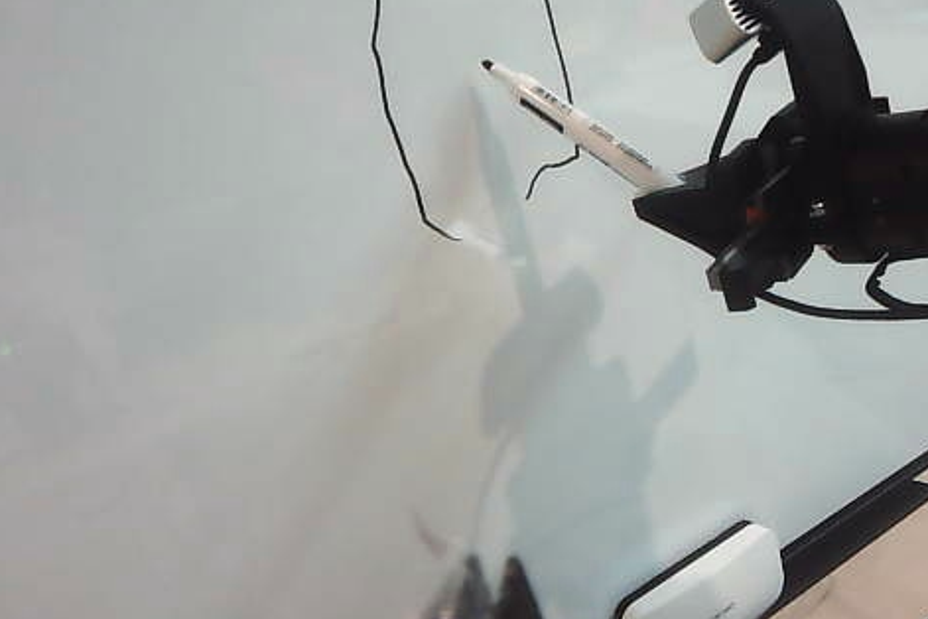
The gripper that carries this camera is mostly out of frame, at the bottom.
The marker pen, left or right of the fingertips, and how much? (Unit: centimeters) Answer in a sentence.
The side-to-side move that centers the gripper on the marker pen is 0.8 centimetres to the right.
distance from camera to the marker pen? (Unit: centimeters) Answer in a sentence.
The depth of the marker pen is 44.1 centimetres.
